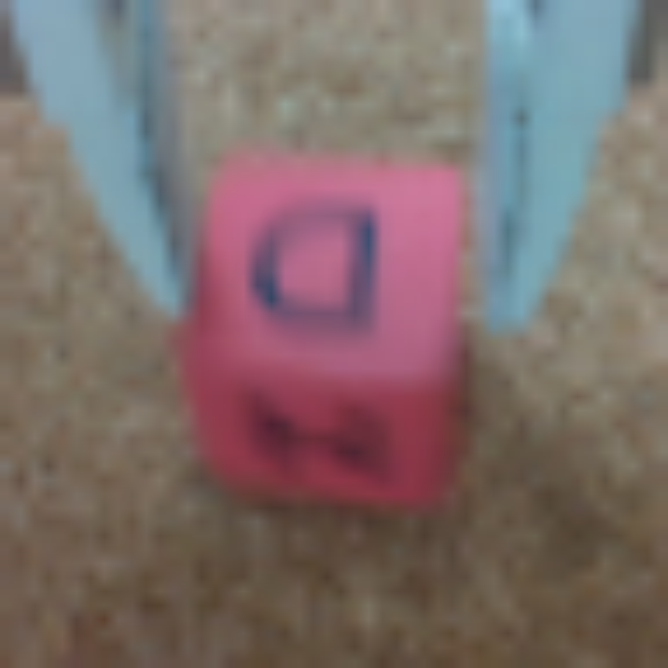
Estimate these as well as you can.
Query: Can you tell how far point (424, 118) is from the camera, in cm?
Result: The range from the camera to point (424, 118) is 24.7 centimetres.
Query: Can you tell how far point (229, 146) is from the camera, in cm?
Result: The range from the camera to point (229, 146) is 24.8 centimetres.
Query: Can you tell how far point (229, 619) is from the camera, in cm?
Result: The range from the camera to point (229, 619) is 21.0 centimetres.
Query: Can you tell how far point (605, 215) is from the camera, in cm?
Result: The range from the camera to point (605, 215) is 23.4 centimetres.
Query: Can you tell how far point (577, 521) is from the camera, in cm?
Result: The range from the camera to point (577, 521) is 21.1 centimetres.
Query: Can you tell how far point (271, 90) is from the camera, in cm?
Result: The range from the camera to point (271, 90) is 25.3 centimetres.
